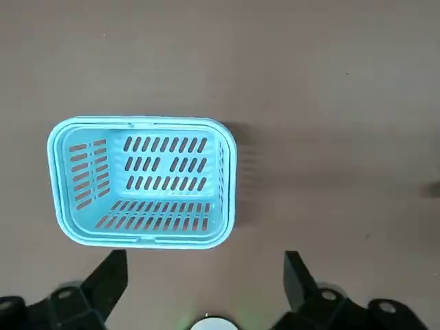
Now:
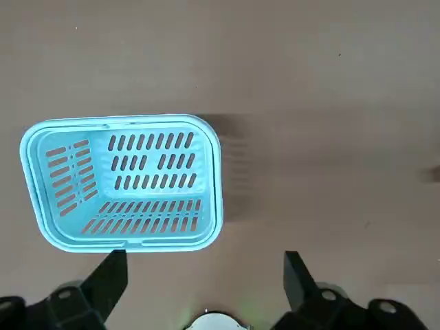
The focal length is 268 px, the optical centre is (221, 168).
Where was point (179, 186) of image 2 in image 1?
[189, 189]
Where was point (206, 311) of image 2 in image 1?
[206, 316]
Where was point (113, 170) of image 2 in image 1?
[126, 170]
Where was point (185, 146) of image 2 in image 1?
[198, 151]
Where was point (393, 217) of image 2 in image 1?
[392, 229]
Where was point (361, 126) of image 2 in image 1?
[365, 140]
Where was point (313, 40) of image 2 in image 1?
[324, 58]
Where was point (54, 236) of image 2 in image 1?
[71, 229]
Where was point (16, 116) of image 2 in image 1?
[38, 113]
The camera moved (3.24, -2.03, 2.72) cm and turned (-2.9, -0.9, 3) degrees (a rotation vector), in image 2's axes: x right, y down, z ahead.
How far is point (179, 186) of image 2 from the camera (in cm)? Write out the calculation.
In image 1: (189, 189)
Lens distortion: small
With the camera's turn undone = (189, 189) rotated by (2.9, 0.9, -3) degrees = (194, 177)
Shift in x = 194 - 179 = 15 px
Pixels from centre = 194 - 221 = -27 px
Depth = (focal length · move right - pixels from centre · move ahead) / shift = (268 · 3.24 - (-27) · 2.72) / 15 = (868.32 - (-73.44)) / 15 = 941.76 / 15 = 62.8 cm
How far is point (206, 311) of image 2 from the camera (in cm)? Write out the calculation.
In image 1: (206, 316)
Lens distortion: small
With the camera's turn undone = (206, 316) rotated by (2.9, 0.9, -3) degrees = (218, 299)
Shift in x = 218 - 206 = 12 px
Pixels from centre = 218 - 221 = -3 px
Depth = (focal length · move right - pixels from centre · move ahead) / shift = (268 · 3.24 - (-3) · 2.72) / 12 = (868.32 - (-8.16)) / 12 = 876.48 / 12 = 73.0 cm
